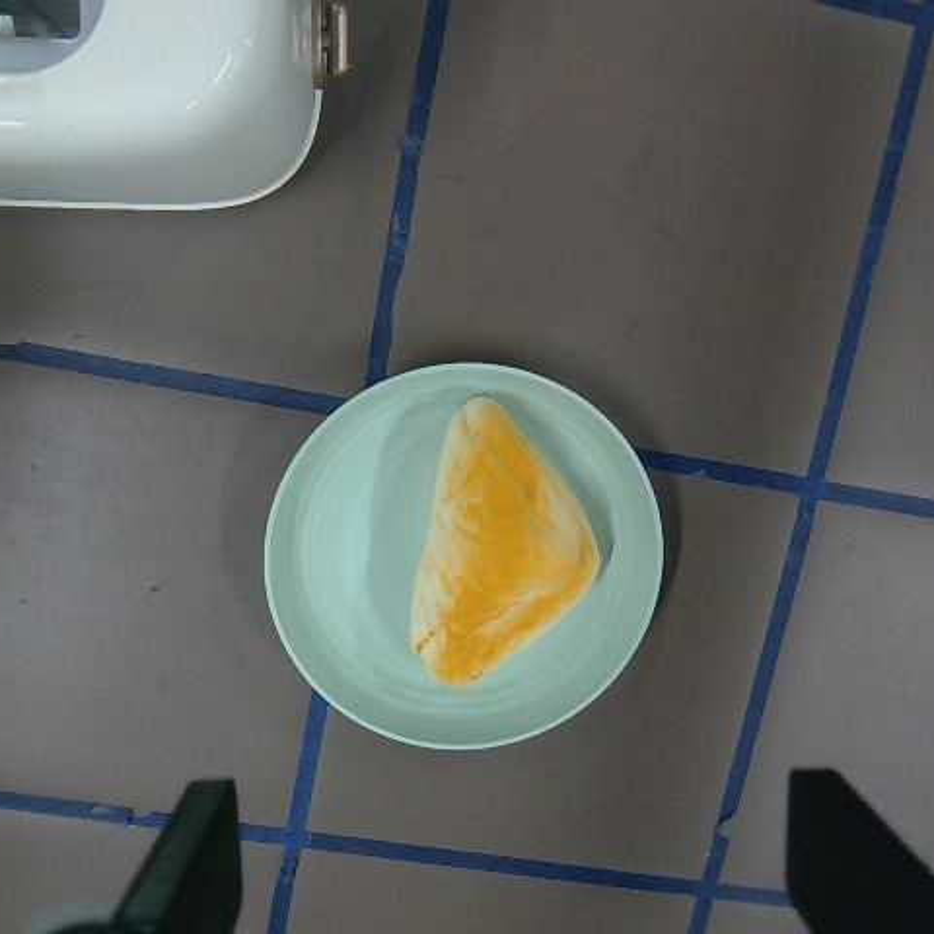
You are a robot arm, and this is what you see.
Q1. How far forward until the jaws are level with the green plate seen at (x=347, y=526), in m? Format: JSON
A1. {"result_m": 0.296}

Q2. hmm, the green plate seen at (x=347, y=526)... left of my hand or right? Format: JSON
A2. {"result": "left"}

